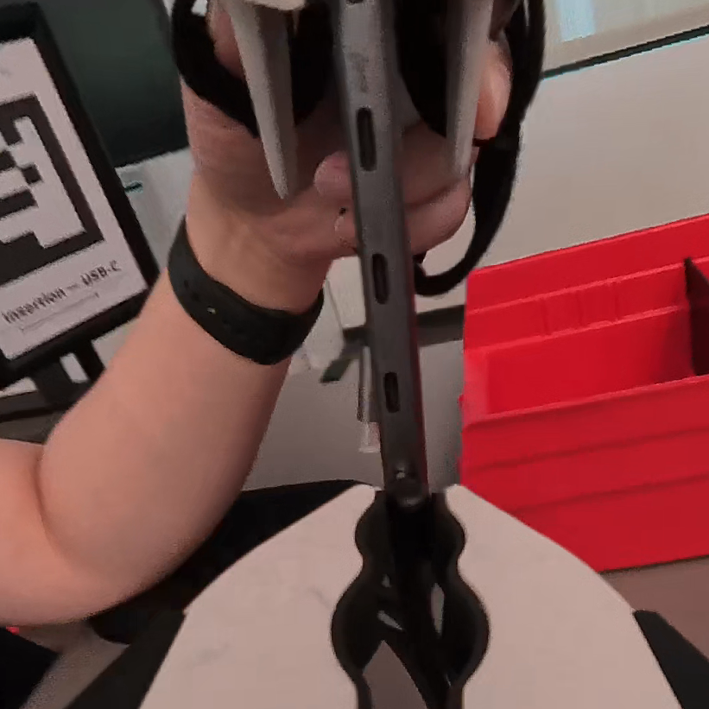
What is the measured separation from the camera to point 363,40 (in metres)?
0.115

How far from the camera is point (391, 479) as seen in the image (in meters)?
0.130

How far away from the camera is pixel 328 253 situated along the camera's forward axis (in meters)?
0.264

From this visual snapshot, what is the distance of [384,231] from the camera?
0.387ft

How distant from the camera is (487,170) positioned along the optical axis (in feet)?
0.683

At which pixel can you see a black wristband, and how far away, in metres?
[242,311], 0.295 metres

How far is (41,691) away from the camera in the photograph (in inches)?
14.24

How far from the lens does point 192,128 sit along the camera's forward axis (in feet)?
0.811

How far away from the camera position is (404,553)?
13.0 centimetres
